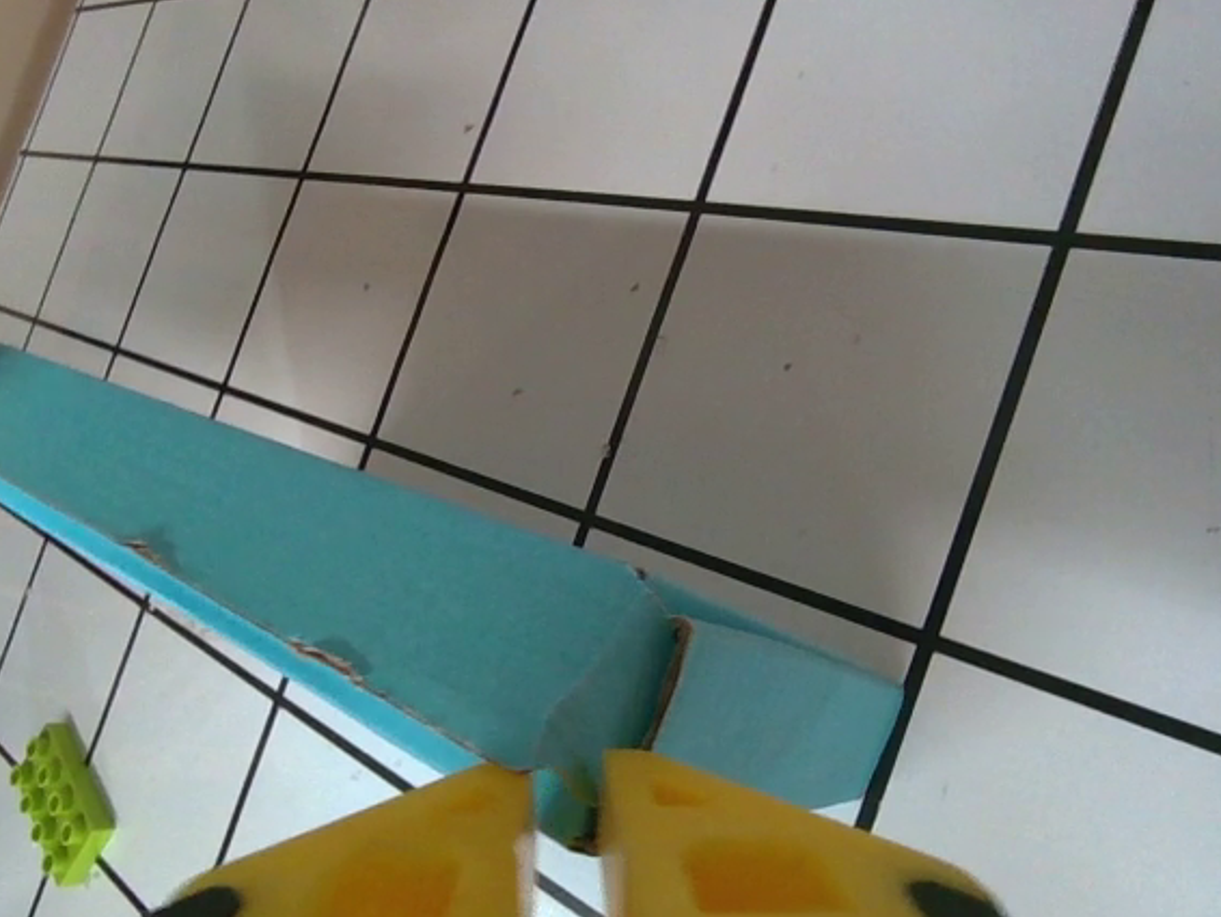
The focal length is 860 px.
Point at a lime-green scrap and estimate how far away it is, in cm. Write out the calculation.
Position in the image: (67, 801)
Endpoints: (39, 733), (91, 877)
Apparent size = √((91 - 39)² + (877 - 733)²) = 153 px
Real size ≈ 6.7 cm
Depth = focal length · real size / apparent size = 860 · 6.7 / 153 = 37.7 cm
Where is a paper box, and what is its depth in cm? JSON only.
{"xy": [357, 585], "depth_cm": 10.9}
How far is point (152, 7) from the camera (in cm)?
49.3
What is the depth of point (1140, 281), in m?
0.189
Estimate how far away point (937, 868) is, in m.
0.064
